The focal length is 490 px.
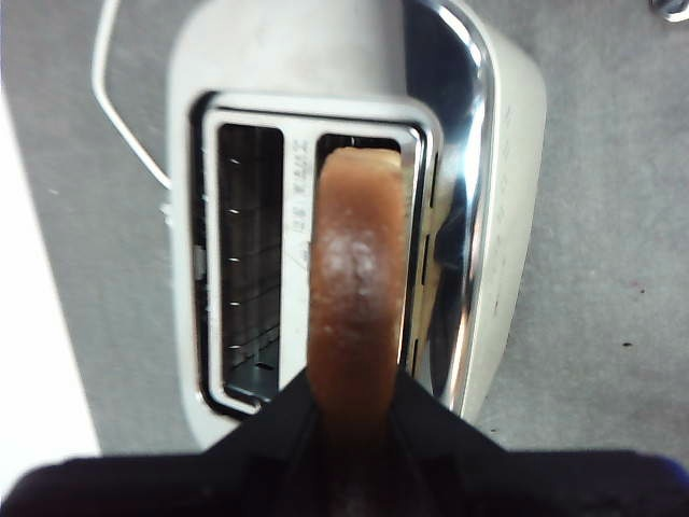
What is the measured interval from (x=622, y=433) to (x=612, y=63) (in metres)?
0.256

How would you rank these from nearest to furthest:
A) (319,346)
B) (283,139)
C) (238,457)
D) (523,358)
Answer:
(238,457) → (319,346) → (283,139) → (523,358)

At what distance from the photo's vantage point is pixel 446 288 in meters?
0.185

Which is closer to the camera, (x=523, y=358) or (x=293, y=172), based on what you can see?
(x=293, y=172)

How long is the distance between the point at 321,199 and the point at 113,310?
0.571m

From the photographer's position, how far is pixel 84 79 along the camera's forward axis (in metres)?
0.491

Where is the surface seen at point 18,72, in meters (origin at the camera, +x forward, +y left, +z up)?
(0.532, 0.363, 0.203)

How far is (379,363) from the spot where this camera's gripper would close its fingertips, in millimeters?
44

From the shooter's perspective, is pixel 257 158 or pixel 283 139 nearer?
pixel 283 139

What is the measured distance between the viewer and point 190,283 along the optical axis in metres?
0.247

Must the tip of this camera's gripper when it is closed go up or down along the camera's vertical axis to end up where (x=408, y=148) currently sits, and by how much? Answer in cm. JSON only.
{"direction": "up", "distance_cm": 6.7}

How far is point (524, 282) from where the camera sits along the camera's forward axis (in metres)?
0.358

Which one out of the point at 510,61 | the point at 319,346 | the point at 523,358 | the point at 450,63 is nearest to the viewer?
the point at 319,346

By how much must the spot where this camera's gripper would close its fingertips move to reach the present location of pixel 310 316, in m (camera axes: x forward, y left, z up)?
(-0.043, 0.008, 0.016)

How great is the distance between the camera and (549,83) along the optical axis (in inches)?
12.37

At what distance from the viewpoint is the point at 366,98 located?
17.8cm

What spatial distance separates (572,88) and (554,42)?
0.100ft

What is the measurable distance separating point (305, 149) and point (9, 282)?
53.6 cm

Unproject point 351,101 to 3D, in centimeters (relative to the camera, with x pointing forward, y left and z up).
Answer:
(18.1, 0.0, 5.8)

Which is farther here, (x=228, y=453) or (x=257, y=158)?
(x=257, y=158)

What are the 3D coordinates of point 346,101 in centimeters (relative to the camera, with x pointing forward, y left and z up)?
(18.3, 0.2, 5.9)

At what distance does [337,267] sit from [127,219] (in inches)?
19.79

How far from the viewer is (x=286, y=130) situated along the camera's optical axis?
0.650 ft

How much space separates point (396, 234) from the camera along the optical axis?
0.287ft

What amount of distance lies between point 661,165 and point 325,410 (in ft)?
0.970

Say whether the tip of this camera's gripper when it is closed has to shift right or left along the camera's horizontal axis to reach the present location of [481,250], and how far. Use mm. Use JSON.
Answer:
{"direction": "right", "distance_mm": 49}

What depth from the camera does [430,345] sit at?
0.194 meters
